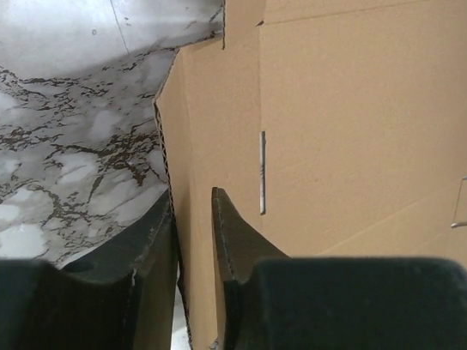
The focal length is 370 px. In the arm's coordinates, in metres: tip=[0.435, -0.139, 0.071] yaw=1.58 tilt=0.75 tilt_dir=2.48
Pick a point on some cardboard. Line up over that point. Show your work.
Cardboard: pixel (391, 62)
Spot straight below the gripper: (147, 158)
Error right in the image ≈ 0.182 m
Error up in the image ≈ 0.041 m
Image right, in the arm's axes = (cos(yaw), sin(yaw)) = (cos(1.58), sin(1.58)) = (-0.009, 1.000)
Image up, in the arm's axes = (-sin(yaw), cos(yaw)) = (-1.000, -0.009)
Move = error right × image right + error up × image up = 0.182 × (-0.009, 1.000) + 0.041 × (-1.000, -0.009) = (-0.043, 0.182) m
New position = tip + move = (0.435, -0.139) + (-0.043, 0.182) = (0.392, 0.043) m
Length of the move = √((-0.043)² + 0.182²) = 0.187 m
Lined up to begin with (within 0.02 m)? 0.187 ≥ 0.02, so no
